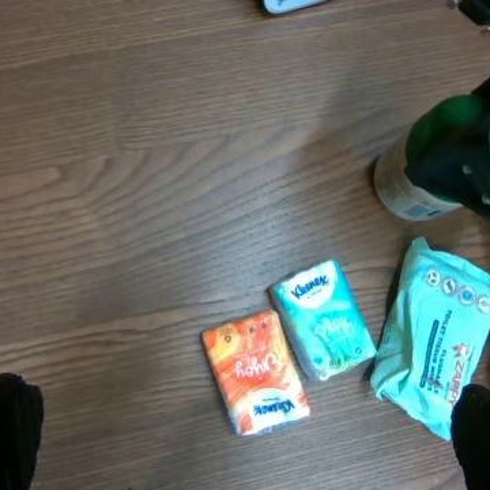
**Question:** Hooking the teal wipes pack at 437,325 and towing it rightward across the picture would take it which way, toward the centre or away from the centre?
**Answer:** away from the centre

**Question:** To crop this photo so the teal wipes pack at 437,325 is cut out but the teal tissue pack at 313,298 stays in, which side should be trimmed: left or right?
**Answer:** right

